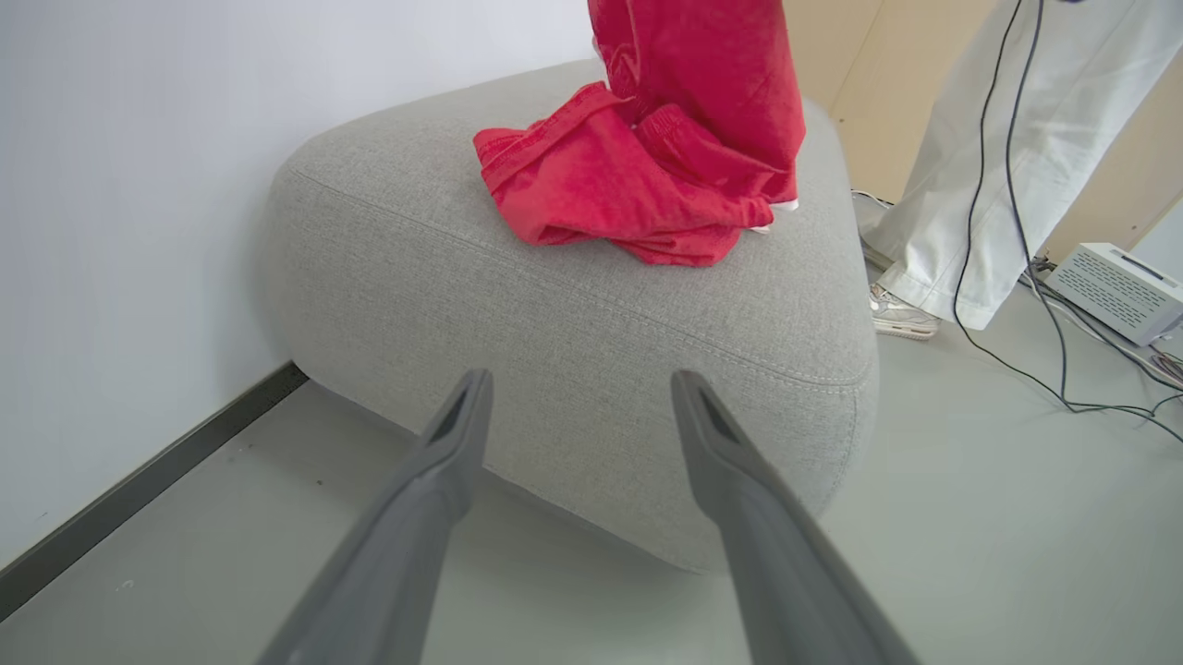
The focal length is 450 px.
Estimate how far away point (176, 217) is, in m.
0.377
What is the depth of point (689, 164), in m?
0.281
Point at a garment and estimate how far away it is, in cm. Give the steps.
Location: (654, 167)
Endpoints: (478, 133), (803, 133)
Span in the image = 803 - 478 = 325 px
Real span ≈ 21.6 cm
Distance from the camera = focal length × real span / span in the image = 450 × 21.6 / 325 = 29.9 cm
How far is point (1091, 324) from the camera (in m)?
1.155
